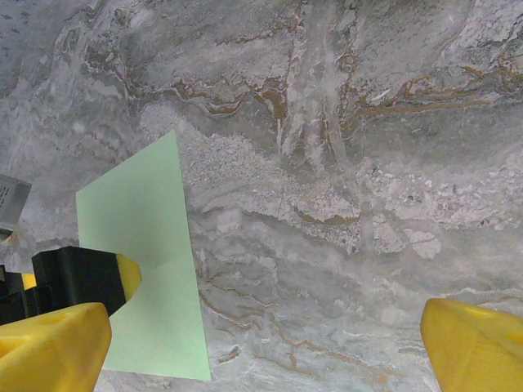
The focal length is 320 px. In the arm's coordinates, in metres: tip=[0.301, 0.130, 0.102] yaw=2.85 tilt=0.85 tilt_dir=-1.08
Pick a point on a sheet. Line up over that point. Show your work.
Sheet: at (151, 245)
Spot straight below the gripper: (374, 280)
Gap right in the image ≈ -0.194 m
Gap up in the image ≈ 0.017 m
Image right, in the arm's axes = (cos(yaw), sin(yaw)) = (cos(2.85), sin(2.85)) = (-0.958, 0.287)
Image up, in the arm's axes = (-sin(yaw), cos(yaw)) = (-0.287, -0.958)
Move = gap right · image right + gap up · image up = -0.194 · (-0.958, 0.287) + 0.017 · (-0.287, -0.958) = (0.181, -0.072) m
Target = tip + move = (0.301, 0.130) + (0.181, -0.072) = (0.482, 0.058) m
Length of the move = √(0.181² + (-0.072)²) = 0.195 m
Already lined up (within 0.02 m)? 0.195 ≥ 0.02, so no
